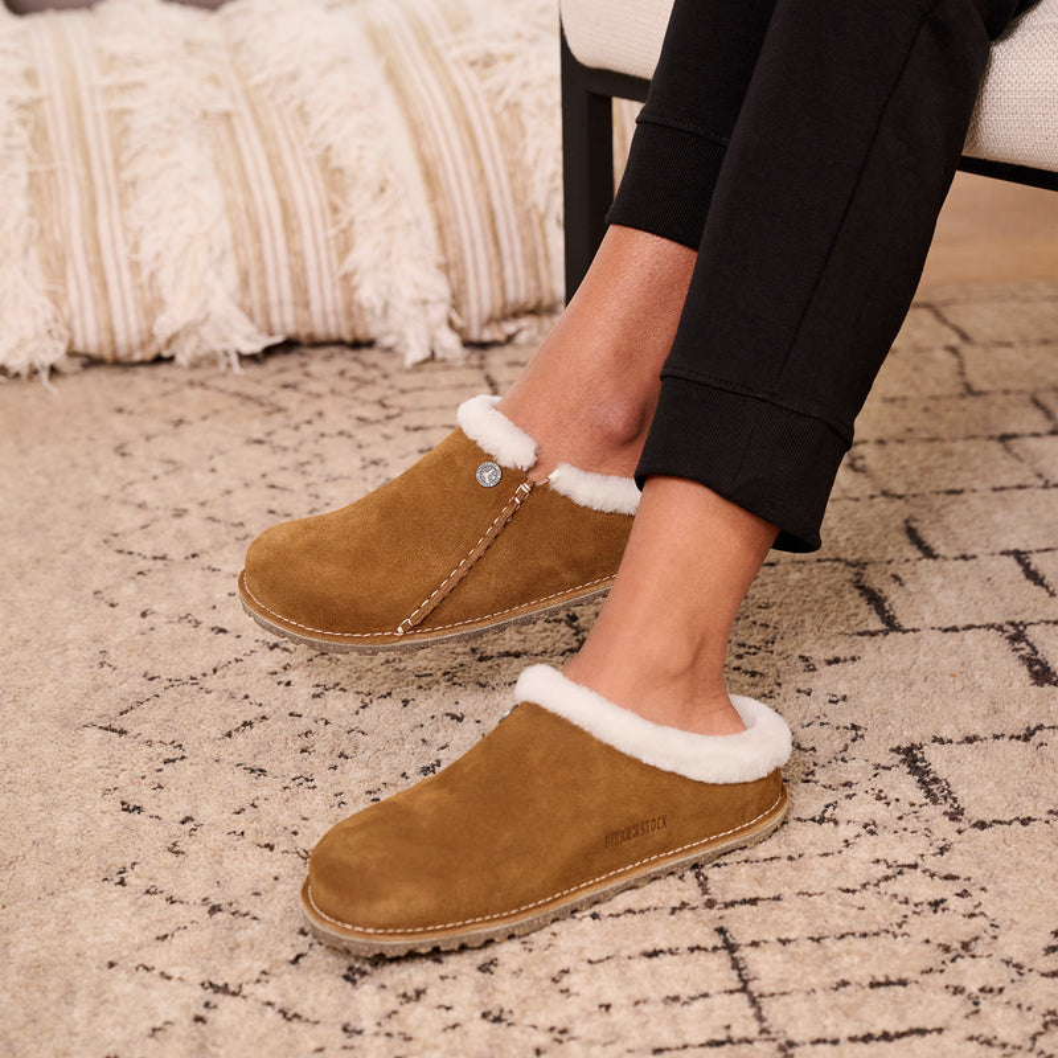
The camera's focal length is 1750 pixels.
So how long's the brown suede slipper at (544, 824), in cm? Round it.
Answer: 25
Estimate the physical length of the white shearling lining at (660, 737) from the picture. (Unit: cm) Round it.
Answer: 14
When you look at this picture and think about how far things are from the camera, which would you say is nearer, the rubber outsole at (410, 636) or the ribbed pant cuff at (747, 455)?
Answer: ribbed pant cuff
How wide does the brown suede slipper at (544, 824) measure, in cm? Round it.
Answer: 11
